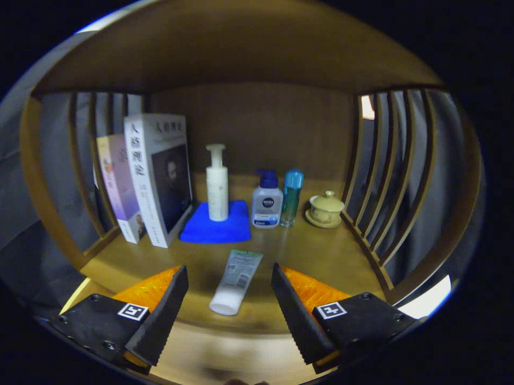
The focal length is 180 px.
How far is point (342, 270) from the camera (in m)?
0.233
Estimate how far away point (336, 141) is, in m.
0.340
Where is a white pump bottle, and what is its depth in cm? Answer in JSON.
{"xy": [217, 170], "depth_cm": 32.7}
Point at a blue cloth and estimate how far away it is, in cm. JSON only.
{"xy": [203, 231], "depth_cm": 32.4}
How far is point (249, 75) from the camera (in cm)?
27.3
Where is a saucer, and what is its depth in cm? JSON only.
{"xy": [315, 222], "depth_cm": 35.5}
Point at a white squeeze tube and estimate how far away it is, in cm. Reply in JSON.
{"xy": [243, 260], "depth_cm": 26.5}
